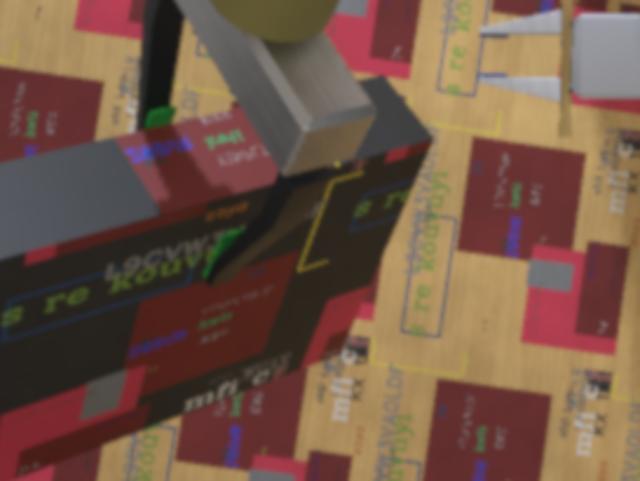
### In terms of depth, which comes first from the camera: the surface at (x=41, y=271) or the surface at (x=123, y=374)?
A. the surface at (x=41, y=271)
B. the surface at (x=123, y=374)
A

### Pick the nearer of the surface at (x=85, y=261) and the surface at (x=613, y=238).
A. the surface at (x=85, y=261)
B. the surface at (x=613, y=238)
A

### Which one is farther, camera-wise: the surface at (x=395, y=266) or the surface at (x=378, y=226)?
A. the surface at (x=395, y=266)
B. the surface at (x=378, y=226)
A

### the depth at the box at (x=104, y=294)?
A. 0.65 m
B. 1.36 m
C. 0.31 m
A

### So how far away from us is the surface at (x=172, y=303) in this picture?
A. 0.69 m
B. 0.38 m
A

### Please compute the straight-line distance between the surface at (x=378, y=226) and the box at (x=104, y=294).
A. 0.12 m
B. 0.24 m
C. 0.17 m
D. 0.35 m
C

